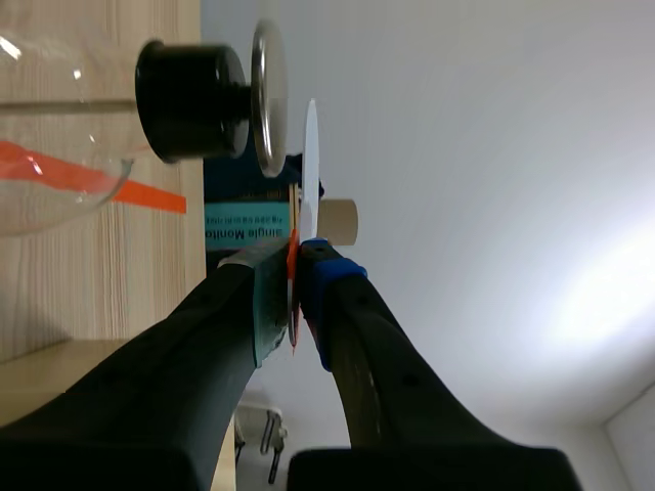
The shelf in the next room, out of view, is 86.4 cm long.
How far from the camera would you say the spot at (394, 64) is?
about 91.6 cm

does the camera sit more than 26 cm from the metal disc located at (269, 97)
no

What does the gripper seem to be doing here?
Gripping a thin object between its fingers.

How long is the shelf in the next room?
The shelf in the next room is 86.4 cm long.

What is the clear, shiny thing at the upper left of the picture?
A transparent, rounded container.

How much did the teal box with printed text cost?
The photo can't tell that.

From the camera's point of view, which is nearer: the spot at (638, 300) or the spot at (478, 400)?
the spot at (638, 300)

